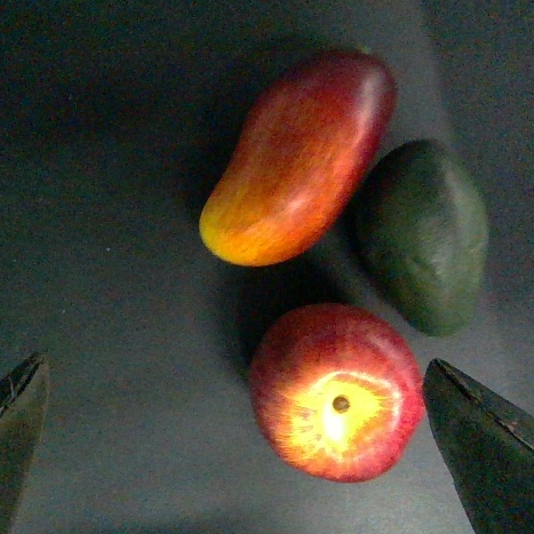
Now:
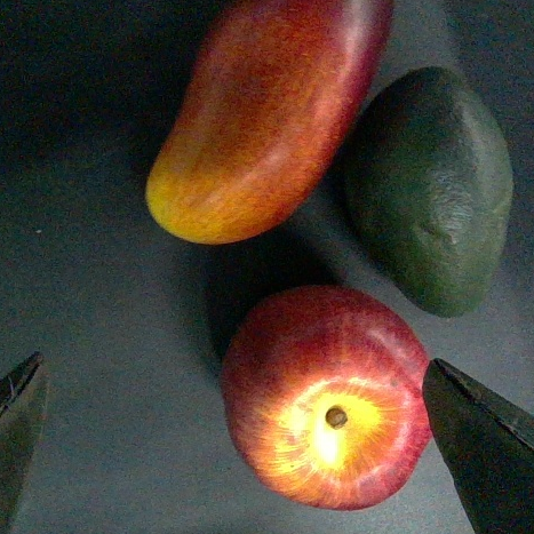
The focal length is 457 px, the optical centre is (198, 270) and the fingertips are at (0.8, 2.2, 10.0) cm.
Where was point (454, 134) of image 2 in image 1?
[439, 191]
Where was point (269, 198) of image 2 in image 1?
[295, 232]
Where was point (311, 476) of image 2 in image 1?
[319, 448]
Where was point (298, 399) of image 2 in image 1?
[312, 384]
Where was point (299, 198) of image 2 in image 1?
[318, 233]
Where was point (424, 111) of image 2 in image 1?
[416, 173]
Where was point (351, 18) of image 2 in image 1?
[363, 102]
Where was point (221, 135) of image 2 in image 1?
[261, 182]
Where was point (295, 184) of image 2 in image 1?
[315, 222]
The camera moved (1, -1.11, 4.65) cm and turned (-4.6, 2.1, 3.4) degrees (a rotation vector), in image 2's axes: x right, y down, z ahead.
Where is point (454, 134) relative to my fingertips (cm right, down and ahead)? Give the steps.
In image 1: (439, 191)
Lens distortion: small
Without the rotation = (439, 191) rotated by (4.6, -2.1, -3.4) degrees = (416, 141)
Shift in x = 416 − 454 = -38 px
Pixels from centre = 416 − 198 = 218 px
Depth = (focal length × move right − pixels from centre × move ahead) / shift = (457 × 1 − 218 × 4.65) / (-38) = (457 − 1013.7) / (-38) = -556.7 / (-38) = 14.7 cm
Right of the camera = (x − centre x) × depth / focal length = (454 − 198) × 14.7 / 457 = 8.2 cm
Down from the camera = (y − centre y) × depth / focal length = (134 − 270) × 14.7 / 457 = -4.4 cm
From the fingertips = (right, down, depth) − fingertips = (8.2, -4.4, 14.7) − (0.8, 2.2, 10.0) = (7.4, -6.6, 4.7) cm
Would the fingertips close on that exact spot? no
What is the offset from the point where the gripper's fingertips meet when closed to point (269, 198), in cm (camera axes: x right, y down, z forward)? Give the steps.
In image 1: (295, 232)
Lens distortion: small
Without the rotation = (295, 232) rotated by (4.6, -2.1, -3.4) degrees = (275, 190)
Shift in y = 190 − 198 = -8 px, too small to triangulate
Estimated depth ≈ 15.0 cm
Right of the camera = (x − centre x) × depth / focal length = (269 − 198) × 15.0 / 457 = 2.3 cm
Down from the camera = (y − centre y) × depth / focal length = (198 − 270) × 15.0 / 457 = -2.4 cm
From the fingertips = (right, down, depth) − fingertips = (2.3, -2.4, 15.0) − (0.8, 2.2, 10.0) = (1.5, -4.6, 5.0) cm
Would the fingertips close on that exact spot? no
